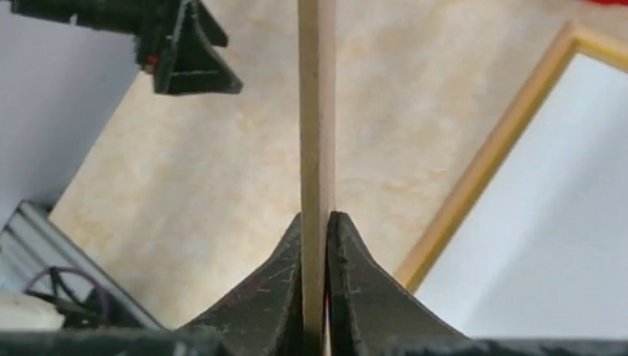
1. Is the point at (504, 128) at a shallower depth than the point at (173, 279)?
Yes.
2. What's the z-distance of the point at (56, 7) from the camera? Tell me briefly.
Roughly 47.2 centimetres.
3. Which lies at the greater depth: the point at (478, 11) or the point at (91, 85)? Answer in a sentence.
The point at (91, 85) is the farther one.
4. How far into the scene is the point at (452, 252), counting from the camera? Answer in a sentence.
The point at (452, 252) sits about 54.9 centimetres away.
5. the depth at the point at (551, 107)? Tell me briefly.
54.3 centimetres or so.
